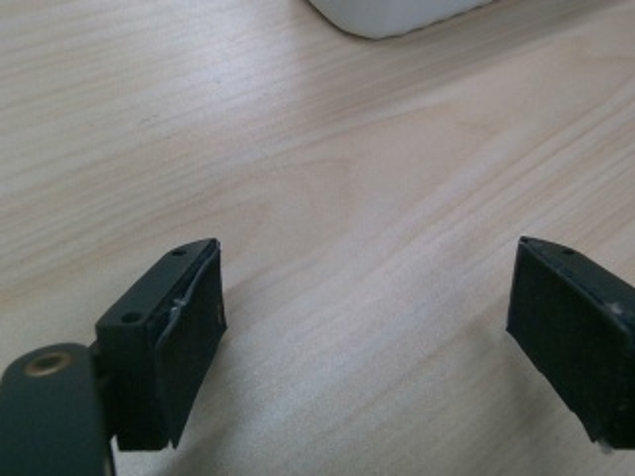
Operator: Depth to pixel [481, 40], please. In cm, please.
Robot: ~17 cm.
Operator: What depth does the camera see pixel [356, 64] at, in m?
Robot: ~0.16 m.
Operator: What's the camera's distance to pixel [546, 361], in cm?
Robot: ~8 cm.
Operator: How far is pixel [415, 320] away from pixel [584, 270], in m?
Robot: ~0.04 m.
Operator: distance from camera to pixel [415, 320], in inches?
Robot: ~4 in.
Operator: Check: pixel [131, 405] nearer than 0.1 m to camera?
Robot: Yep.
